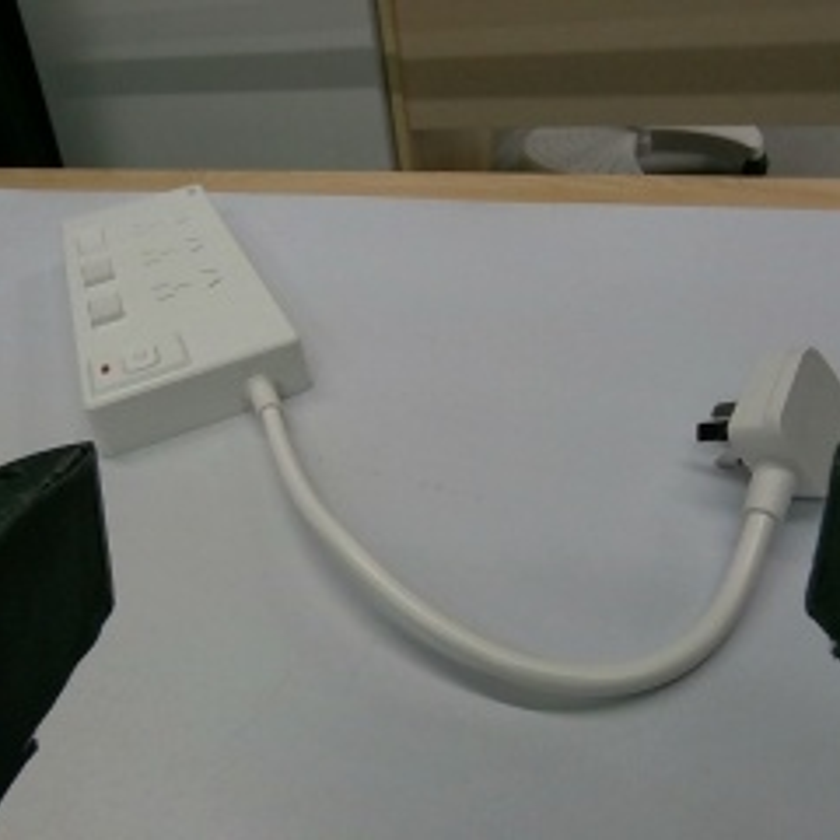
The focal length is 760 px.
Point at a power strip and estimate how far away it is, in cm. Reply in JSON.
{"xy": [183, 330], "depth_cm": 31.6}
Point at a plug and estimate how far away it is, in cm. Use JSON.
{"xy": [789, 421], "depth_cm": 21.2}
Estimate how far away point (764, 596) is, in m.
0.203
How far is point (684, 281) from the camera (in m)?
0.340
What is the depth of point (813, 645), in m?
0.190
